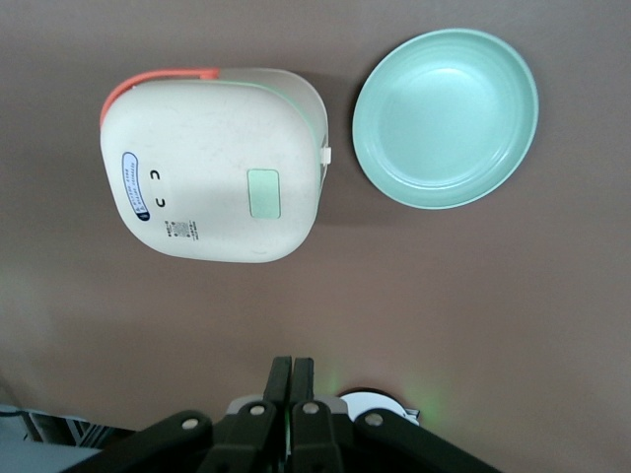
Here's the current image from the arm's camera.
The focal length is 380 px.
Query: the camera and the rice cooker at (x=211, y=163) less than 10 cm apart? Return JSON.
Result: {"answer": false}
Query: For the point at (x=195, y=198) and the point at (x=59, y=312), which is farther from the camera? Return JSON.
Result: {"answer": "point at (x=59, y=312)"}
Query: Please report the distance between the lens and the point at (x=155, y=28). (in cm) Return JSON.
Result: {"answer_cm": 43.4}
